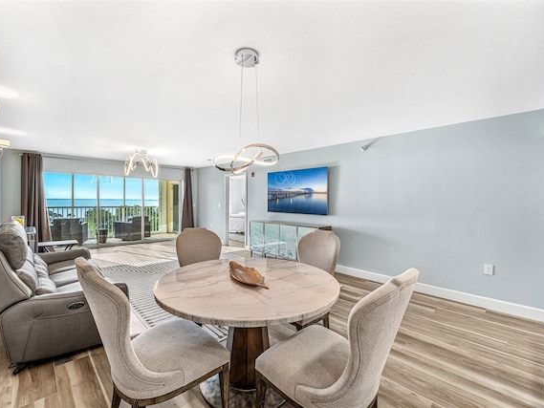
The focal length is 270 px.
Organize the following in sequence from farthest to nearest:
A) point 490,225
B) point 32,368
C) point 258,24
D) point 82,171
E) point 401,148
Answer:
point 82,171, point 401,148, point 490,225, point 32,368, point 258,24

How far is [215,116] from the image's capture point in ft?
10.7

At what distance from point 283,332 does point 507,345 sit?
201 centimetres

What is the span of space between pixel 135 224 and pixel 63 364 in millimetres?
5891

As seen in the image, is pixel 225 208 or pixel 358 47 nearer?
pixel 358 47

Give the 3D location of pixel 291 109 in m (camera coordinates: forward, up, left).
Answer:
(3.04, 1.06, -0.21)

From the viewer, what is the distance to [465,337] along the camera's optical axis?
261 cm

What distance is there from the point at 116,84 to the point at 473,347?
12.9 feet

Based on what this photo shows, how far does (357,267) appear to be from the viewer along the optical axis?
4528 mm

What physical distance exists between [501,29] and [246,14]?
153 centimetres

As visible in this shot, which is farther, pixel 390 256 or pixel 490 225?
pixel 390 256

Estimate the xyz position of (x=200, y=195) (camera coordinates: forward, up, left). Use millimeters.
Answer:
(8431, 270, 2281)

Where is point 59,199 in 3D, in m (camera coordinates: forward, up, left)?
(6.29, 0.11, 5.10)

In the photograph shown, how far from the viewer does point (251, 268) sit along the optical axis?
83.2 inches

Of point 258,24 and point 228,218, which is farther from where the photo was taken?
point 228,218

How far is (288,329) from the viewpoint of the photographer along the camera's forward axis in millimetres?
2690

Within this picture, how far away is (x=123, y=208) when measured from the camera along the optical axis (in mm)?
7266

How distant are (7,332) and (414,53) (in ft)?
11.3

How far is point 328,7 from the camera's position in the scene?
4.73 feet

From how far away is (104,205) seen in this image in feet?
22.8

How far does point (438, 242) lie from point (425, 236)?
16 cm

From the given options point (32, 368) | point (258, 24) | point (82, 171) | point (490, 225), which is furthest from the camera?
point (82, 171)

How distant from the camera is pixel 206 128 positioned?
3.81 m
